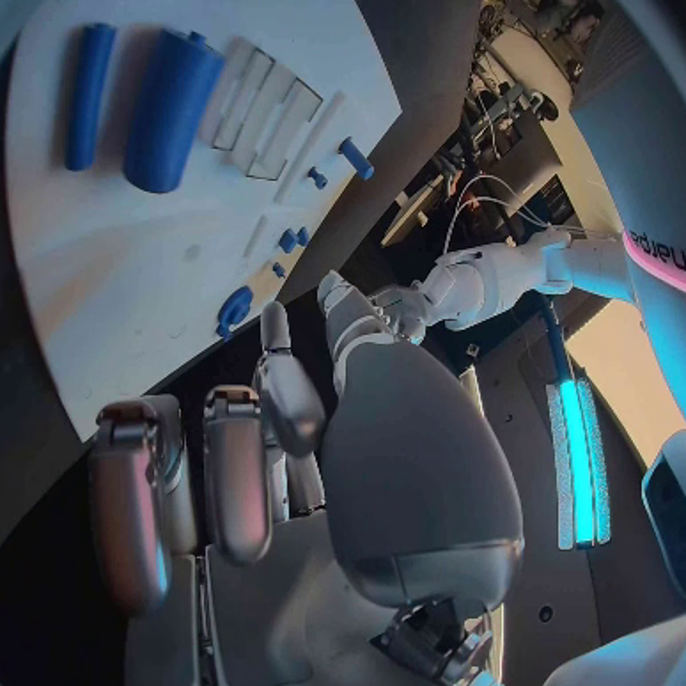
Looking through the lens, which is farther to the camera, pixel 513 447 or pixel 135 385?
pixel 513 447

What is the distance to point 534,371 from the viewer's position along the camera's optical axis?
2.136m

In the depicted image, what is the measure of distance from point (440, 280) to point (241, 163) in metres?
0.356

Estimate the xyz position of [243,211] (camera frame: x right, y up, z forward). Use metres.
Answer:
(-0.092, 0.101, 0.203)

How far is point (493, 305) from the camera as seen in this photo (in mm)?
415

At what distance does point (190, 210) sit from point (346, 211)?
1.138 ft

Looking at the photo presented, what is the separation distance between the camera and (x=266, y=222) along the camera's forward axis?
247 mm

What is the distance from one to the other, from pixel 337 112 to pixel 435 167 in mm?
1591

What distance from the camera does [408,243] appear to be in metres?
2.428

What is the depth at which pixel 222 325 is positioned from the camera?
0.319 metres

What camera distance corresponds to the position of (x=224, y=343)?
42.0 cm

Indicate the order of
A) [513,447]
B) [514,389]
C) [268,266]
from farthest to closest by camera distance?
[514,389] → [513,447] → [268,266]

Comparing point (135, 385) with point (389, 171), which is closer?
point (135, 385)

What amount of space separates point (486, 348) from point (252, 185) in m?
3.567

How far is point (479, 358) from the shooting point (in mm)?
3112

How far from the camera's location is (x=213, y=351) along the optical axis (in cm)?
39.4

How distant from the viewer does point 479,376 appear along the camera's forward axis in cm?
294.6

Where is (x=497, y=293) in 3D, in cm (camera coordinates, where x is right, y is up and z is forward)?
(29.6, 8.2, 40.7)

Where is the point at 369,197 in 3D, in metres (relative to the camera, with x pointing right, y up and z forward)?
(0.060, 0.255, 0.492)

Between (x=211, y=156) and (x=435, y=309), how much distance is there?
390 millimetres

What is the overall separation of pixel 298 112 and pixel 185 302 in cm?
18.2

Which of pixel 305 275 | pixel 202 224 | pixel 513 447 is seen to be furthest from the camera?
pixel 513 447

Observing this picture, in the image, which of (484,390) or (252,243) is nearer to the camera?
(252,243)
